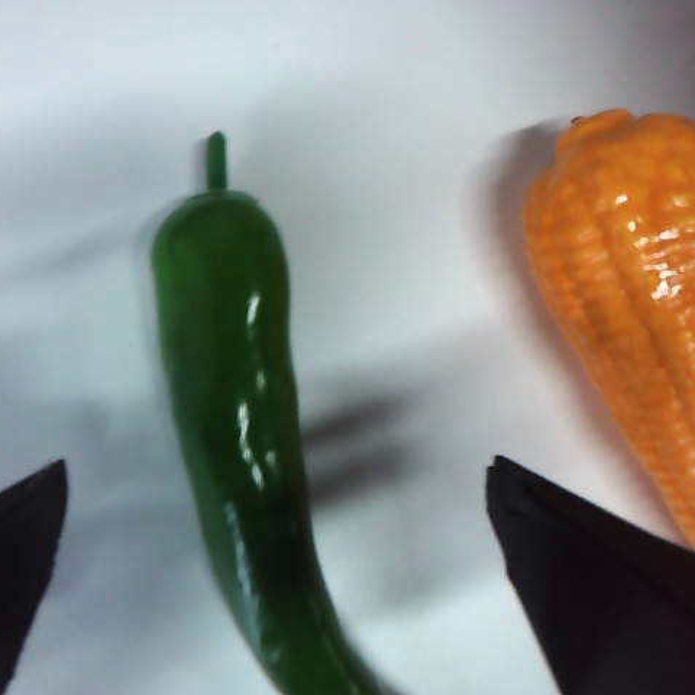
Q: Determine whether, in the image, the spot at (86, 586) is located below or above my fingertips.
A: below
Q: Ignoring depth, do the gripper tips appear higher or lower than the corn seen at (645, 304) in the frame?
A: lower
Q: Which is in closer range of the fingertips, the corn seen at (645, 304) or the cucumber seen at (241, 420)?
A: cucumber
